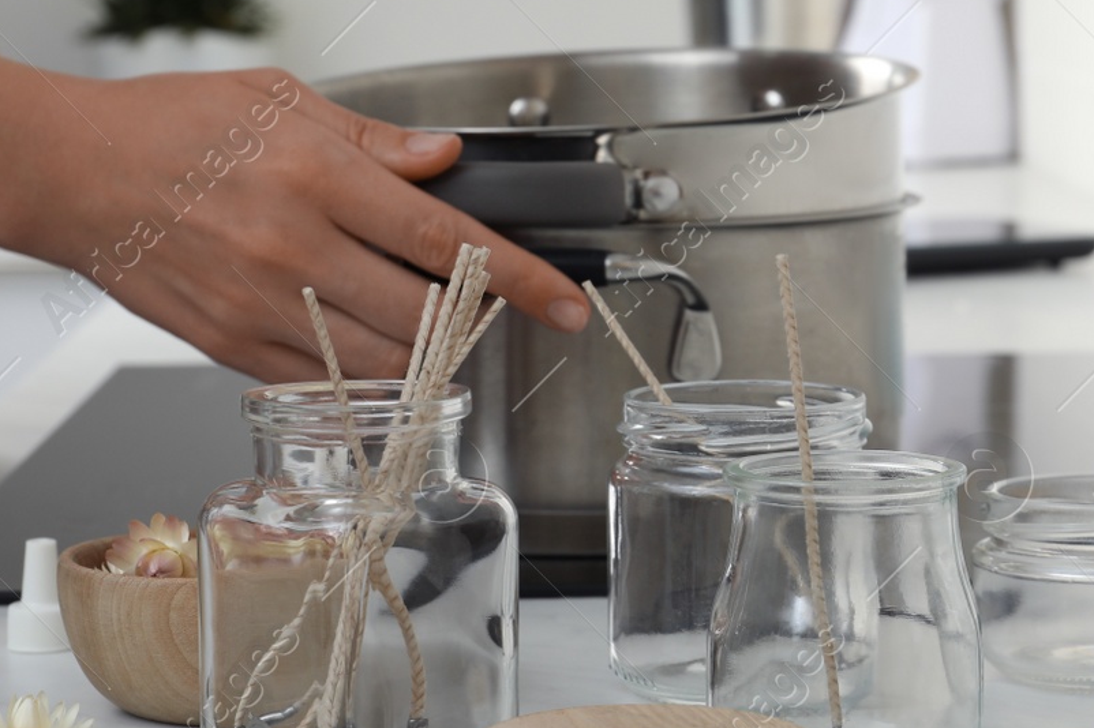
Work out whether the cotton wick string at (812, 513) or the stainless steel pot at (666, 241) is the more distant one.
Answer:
stainless steel pot
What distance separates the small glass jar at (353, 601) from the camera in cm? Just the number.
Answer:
87.3
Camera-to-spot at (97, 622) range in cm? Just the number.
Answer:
93.7
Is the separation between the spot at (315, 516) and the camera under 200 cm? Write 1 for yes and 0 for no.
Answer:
1
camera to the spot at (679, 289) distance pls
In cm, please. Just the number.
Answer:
107.6
